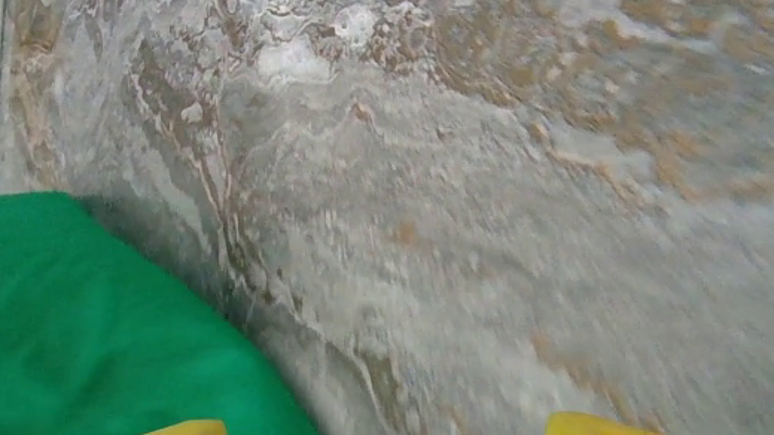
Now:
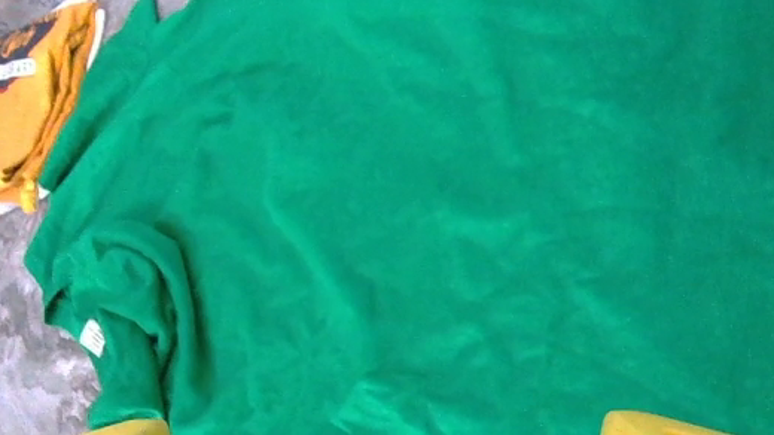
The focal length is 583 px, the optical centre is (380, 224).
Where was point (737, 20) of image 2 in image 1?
out of view
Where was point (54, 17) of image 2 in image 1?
out of view
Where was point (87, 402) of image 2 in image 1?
out of view
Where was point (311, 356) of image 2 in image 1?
out of view
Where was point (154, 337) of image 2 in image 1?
out of view
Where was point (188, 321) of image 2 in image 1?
out of view
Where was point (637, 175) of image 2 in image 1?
out of view
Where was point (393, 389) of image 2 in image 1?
out of view
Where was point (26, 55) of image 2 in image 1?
out of view
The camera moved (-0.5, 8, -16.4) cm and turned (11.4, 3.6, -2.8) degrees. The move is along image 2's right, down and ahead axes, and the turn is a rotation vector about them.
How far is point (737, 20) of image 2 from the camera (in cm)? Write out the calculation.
In image 1: out of view, so can't triangulate
Estimated depth ≈ 21.3 cm
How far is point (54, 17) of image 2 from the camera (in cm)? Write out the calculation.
In image 1: out of view, so can't triangulate
Estimated depth ≈ 61.8 cm
